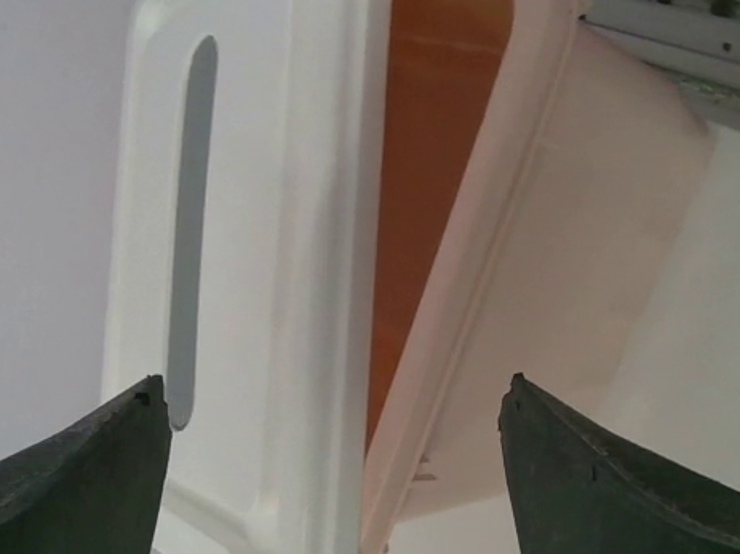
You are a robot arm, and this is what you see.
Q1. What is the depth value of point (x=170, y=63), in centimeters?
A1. Approximately 33.1 cm

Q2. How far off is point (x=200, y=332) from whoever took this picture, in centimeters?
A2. Approximately 27.7 cm

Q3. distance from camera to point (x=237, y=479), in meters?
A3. Approximately 0.243 m

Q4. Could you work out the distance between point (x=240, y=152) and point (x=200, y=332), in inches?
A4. Approximately 2.9 in

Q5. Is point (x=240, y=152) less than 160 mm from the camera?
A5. Nope

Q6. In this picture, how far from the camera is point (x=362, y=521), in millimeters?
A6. Approximately 215 mm

